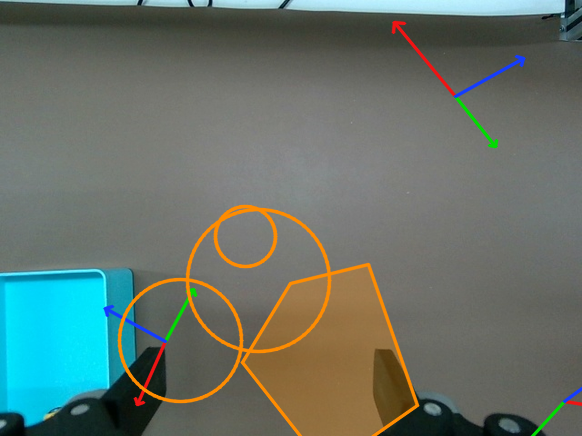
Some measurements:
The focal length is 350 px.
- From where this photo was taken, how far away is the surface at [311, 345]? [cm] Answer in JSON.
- {"value_cm": 59.8}
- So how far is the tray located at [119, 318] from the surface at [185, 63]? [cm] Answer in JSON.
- {"value_cm": 43.4}
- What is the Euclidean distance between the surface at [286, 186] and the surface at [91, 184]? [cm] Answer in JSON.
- {"value_cm": 33.5}
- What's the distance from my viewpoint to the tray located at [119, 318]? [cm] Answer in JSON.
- {"value_cm": 54.1}
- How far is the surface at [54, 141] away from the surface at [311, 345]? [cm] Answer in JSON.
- {"value_cm": 56.3}
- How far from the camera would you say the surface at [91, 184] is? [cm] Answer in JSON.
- {"value_cm": 60.2}
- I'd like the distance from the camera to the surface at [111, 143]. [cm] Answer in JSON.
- {"value_cm": 60.2}
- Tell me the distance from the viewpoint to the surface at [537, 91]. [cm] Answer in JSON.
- {"value_cm": 59.6}
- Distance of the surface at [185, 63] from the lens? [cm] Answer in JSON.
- {"value_cm": 60.1}
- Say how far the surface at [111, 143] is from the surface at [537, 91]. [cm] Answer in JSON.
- {"value_cm": 73.6}
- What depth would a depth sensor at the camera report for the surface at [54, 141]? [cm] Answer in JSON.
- {"value_cm": 60.3}
